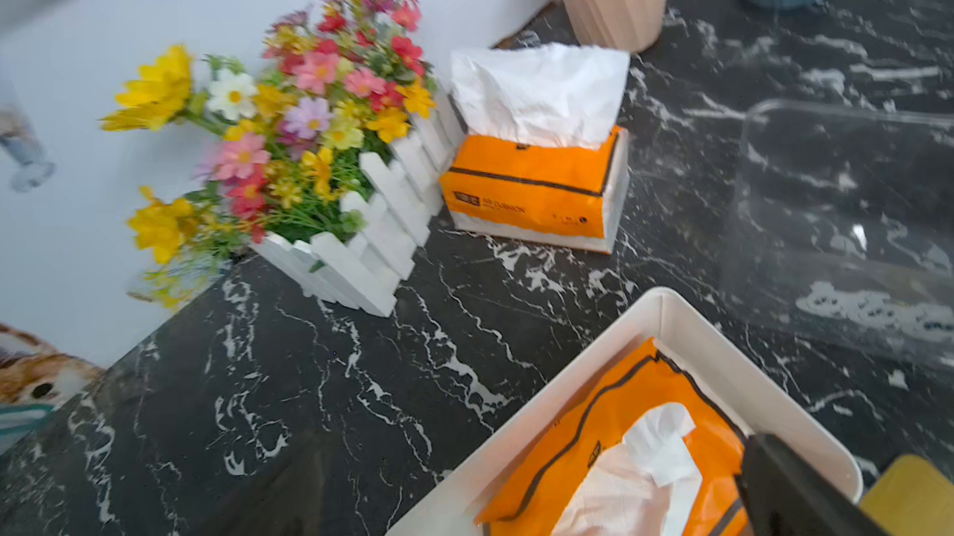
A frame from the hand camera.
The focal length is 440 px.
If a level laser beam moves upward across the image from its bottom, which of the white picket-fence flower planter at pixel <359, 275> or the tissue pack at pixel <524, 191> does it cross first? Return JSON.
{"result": "the white picket-fence flower planter"}
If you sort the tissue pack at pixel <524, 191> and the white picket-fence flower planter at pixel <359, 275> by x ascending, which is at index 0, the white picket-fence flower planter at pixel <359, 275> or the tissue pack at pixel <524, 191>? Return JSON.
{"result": "the white picket-fence flower planter"}
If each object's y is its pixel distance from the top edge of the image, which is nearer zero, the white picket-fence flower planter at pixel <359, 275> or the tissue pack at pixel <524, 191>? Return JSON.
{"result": "the tissue pack"}
